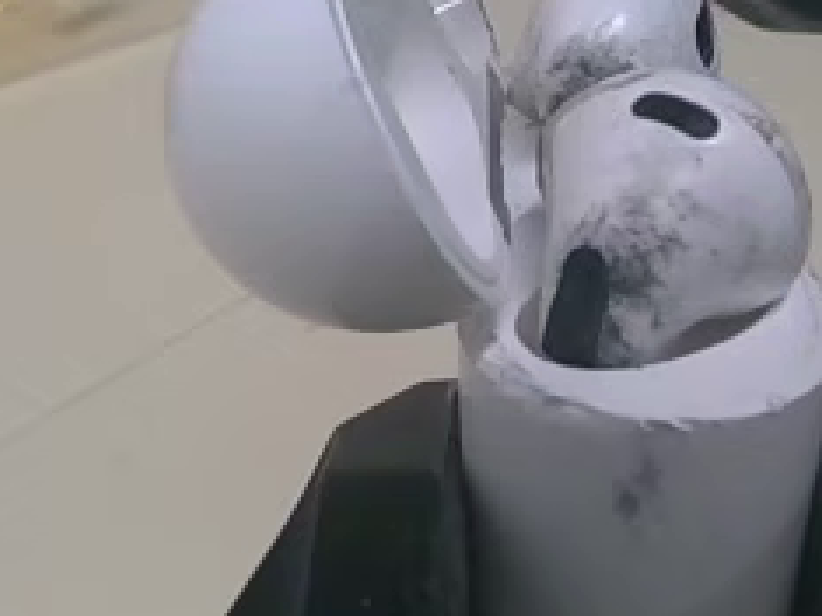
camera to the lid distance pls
It's about 6.5 centimetres away.

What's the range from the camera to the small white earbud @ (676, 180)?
Approximately 6.9 centimetres.

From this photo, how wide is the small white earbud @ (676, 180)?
Around 1.4 centimetres, I'd say.

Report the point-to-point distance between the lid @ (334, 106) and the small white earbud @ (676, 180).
My estimate is 1.7 centimetres.

